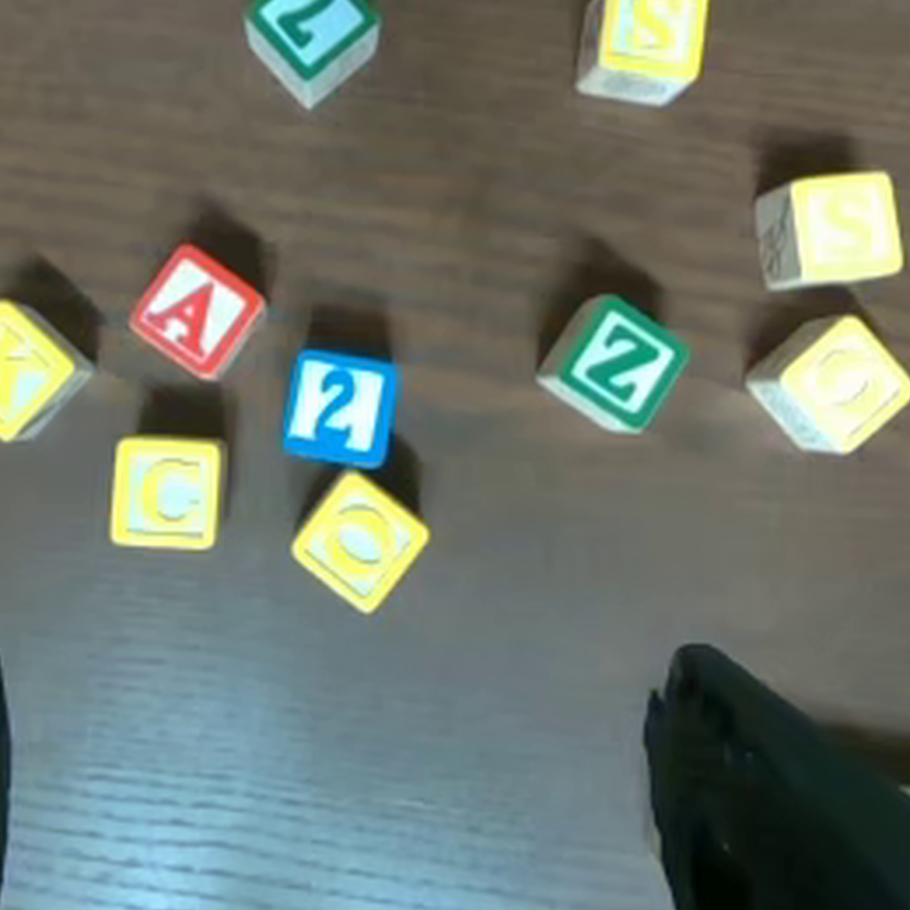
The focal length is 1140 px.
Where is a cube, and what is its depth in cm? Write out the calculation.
Location: (197, 309)
Edges: (151, 281), (244, 343)
Apparent span = sqrt((244 - 151)^2 + (343 - 281)^2) = 112 px
Actual span ≈ 3.2 cm
Depth = focal length * actual span / apparent span = 1140 * 3.2 / 112 = 32.6 cm
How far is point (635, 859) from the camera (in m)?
0.345
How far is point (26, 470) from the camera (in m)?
0.355
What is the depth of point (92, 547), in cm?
35.3
